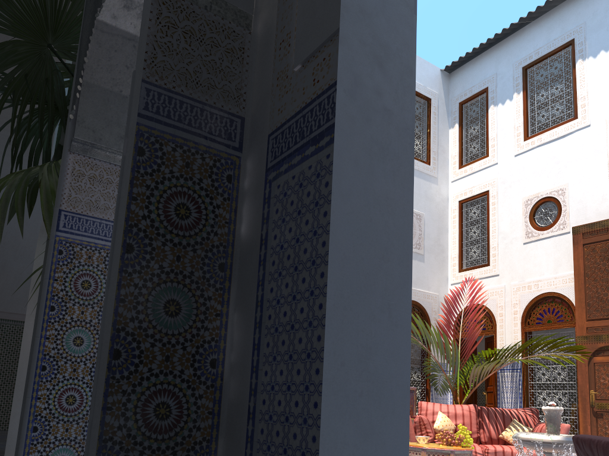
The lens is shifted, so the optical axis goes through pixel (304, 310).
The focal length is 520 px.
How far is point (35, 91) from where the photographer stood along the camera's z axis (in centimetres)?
311

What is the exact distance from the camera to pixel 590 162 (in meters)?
5.40

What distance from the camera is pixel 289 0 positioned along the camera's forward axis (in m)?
1.22

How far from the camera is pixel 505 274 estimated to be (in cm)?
607

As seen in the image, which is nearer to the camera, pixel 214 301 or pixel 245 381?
pixel 245 381

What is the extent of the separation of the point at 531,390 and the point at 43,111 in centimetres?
515

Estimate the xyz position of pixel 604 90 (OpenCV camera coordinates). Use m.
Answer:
(3.11, -2.28, 5.39)

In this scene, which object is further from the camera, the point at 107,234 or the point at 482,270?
the point at 482,270

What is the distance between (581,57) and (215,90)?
5.85 m

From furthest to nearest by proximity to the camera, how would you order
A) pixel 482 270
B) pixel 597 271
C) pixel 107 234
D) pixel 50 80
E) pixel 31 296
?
pixel 482 270 > pixel 597 271 > pixel 31 296 > pixel 50 80 > pixel 107 234

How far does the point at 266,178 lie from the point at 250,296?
0.89 feet

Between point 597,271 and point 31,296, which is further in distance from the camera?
point 597,271

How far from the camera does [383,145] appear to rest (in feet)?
2.45

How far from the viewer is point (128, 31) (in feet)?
7.27

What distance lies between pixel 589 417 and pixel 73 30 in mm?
5197

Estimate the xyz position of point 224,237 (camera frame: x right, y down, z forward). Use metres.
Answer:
(-0.19, -0.18, 1.27)

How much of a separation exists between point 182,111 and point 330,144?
18.1 inches

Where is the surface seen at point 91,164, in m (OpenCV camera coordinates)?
(-0.89, -0.61, 2.18)

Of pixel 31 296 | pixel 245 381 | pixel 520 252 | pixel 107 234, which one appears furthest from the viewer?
pixel 520 252

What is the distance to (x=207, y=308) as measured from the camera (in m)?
1.22

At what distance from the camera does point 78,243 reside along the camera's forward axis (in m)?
2.10

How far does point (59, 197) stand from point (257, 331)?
141 cm

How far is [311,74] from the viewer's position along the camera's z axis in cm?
108
